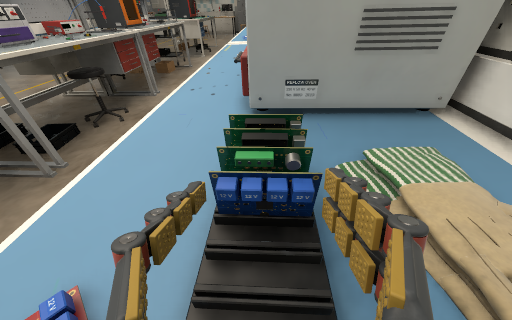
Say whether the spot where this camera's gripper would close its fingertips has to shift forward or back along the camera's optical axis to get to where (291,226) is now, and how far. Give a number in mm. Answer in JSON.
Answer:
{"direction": "forward", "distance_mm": 60}

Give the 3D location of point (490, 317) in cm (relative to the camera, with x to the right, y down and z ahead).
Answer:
(18.0, 12.1, 15.7)

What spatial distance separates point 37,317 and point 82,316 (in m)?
0.037

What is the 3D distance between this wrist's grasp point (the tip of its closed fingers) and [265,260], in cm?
7.0

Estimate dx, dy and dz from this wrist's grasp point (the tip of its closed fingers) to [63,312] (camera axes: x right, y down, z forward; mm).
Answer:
(-160, 91, -2)

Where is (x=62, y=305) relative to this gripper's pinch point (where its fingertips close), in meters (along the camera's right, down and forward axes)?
(-0.160, 0.085, -0.003)

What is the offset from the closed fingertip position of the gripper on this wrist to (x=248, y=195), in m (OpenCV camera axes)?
(-0.013, 0.000, 0.010)

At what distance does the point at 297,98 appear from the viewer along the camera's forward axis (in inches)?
18.09

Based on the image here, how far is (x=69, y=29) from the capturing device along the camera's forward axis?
2202 mm

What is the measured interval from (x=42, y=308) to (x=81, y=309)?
0.084 ft

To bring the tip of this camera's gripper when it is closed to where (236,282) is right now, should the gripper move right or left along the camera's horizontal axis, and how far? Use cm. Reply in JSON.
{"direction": "left", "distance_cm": 2.3}

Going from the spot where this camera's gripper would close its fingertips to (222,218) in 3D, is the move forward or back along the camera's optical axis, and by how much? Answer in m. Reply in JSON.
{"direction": "forward", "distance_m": 0.057}

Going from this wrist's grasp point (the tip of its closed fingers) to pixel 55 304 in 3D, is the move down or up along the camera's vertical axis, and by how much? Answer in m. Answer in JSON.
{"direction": "down", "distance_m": 0.085}

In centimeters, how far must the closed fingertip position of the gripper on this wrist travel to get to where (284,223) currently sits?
7.3

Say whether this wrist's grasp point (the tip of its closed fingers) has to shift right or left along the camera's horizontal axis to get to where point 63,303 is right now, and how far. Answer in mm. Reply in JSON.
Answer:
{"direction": "left", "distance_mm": 161}

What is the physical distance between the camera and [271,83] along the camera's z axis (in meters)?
0.444

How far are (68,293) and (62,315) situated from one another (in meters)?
0.033

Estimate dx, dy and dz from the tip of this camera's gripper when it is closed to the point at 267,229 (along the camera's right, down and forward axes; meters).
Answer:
(0.007, 0.046, 0.059)

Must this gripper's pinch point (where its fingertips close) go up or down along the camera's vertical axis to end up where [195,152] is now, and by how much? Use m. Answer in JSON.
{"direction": "up", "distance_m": 0.044}

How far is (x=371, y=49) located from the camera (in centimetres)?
39.5
